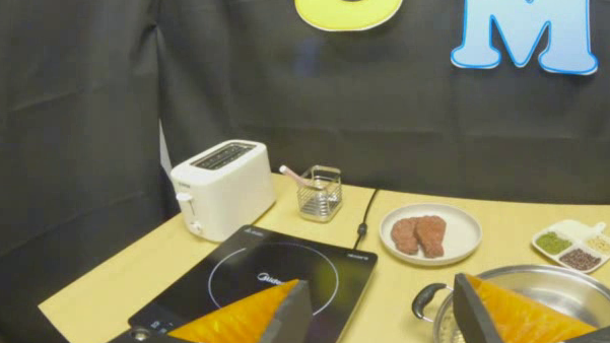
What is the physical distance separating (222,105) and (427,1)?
706 millimetres

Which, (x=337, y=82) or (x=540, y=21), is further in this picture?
(x=337, y=82)

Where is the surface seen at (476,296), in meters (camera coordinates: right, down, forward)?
(0.071, 0.067, 0.120)

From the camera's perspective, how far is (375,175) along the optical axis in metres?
0.90

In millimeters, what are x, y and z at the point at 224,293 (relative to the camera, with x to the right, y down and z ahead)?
(-136, 219, 472)

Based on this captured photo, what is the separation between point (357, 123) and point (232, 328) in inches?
30.88

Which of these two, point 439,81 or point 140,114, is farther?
point 140,114

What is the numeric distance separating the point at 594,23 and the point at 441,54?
418mm

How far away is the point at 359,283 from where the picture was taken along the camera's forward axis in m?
0.48

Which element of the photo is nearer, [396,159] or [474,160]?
[474,160]

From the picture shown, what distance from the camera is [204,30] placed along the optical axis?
925mm

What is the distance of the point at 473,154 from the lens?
2.461 ft

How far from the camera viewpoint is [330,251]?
56.8 cm

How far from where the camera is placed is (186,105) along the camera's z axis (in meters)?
1.06

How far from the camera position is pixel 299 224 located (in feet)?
2.44

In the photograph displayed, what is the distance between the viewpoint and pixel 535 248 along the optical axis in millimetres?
535

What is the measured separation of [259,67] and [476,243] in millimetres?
771

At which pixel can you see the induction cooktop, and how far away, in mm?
(295, 260), 552 mm
